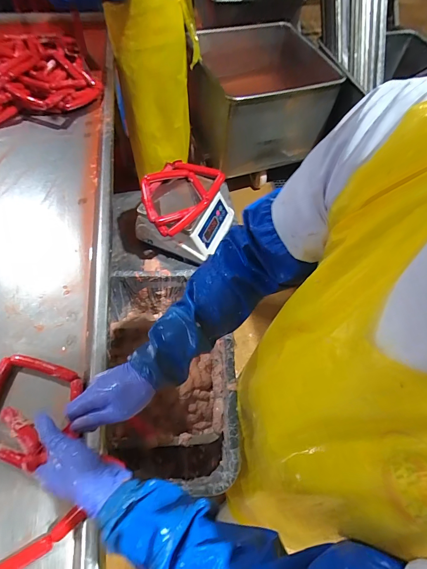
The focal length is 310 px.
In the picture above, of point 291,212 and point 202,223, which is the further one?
point 202,223

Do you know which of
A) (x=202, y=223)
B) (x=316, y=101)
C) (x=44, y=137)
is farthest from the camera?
(x=316, y=101)

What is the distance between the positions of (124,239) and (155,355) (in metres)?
0.66

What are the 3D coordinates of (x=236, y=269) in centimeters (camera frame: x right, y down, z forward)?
(3.4, -2.2, 46.3)

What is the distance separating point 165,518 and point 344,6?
2.09 metres

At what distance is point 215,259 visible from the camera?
48.4cm

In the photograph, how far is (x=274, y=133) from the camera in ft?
5.47

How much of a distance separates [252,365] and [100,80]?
1.27 meters

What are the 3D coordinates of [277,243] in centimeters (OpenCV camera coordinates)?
(8.3, -5.3, 40.9)

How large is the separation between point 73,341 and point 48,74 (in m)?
0.97

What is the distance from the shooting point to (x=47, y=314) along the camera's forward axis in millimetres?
715

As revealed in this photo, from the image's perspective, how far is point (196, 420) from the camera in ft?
2.87

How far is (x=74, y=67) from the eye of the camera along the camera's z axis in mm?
1151

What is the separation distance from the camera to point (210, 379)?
89.5 centimetres

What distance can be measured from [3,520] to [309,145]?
200.0 centimetres

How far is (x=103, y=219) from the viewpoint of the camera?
2.778 feet

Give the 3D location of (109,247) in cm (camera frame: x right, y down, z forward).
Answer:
(-26.3, -9.4, 79.2)

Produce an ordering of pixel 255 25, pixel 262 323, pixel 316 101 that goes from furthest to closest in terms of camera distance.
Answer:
pixel 255 25 > pixel 316 101 > pixel 262 323

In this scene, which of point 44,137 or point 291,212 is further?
point 44,137

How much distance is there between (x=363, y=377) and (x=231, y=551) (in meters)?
0.23

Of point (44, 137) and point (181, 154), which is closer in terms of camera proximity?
point (44, 137)

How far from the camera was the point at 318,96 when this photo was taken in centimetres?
156.6

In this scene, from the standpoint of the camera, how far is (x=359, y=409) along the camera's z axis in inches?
9.67
